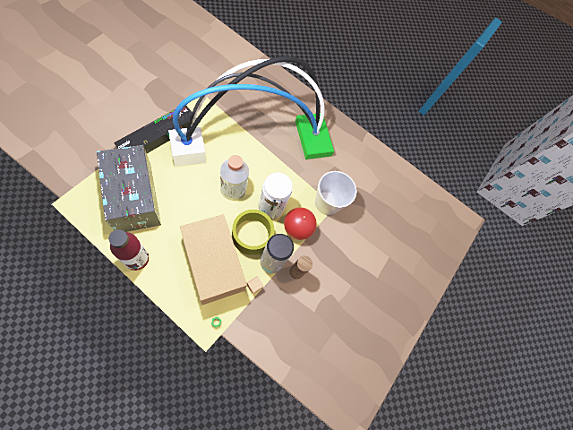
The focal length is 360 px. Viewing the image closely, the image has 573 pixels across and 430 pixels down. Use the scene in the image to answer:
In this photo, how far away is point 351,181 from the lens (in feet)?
2.713

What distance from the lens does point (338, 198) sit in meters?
0.889

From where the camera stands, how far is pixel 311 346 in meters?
0.769

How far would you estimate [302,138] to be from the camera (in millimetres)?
920

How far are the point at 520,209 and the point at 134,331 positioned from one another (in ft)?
6.627

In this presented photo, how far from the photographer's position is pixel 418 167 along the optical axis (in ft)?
6.779

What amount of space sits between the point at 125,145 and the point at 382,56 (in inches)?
77.86

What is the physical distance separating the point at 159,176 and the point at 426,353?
4.874 feet

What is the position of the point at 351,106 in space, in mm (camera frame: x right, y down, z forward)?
(381, -638, 2136)

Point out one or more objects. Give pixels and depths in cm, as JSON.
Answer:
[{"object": "bottle", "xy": [234, 177], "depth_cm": 75.6}, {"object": "cup", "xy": [335, 193], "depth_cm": 89.1}, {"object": "box", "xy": [213, 259], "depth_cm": 72.3}, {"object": "can", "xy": [277, 253], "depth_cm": 68.7}]

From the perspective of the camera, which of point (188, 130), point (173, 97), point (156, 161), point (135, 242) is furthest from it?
point (173, 97)

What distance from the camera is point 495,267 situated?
1.930 metres

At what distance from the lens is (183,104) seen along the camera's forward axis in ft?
2.205

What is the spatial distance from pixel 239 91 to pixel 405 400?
1479mm

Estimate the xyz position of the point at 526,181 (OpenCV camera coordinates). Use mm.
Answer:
(1198, -167, 1815)

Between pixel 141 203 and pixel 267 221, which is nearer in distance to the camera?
pixel 141 203

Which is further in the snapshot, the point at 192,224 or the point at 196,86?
the point at 196,86

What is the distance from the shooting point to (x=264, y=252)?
724 mm
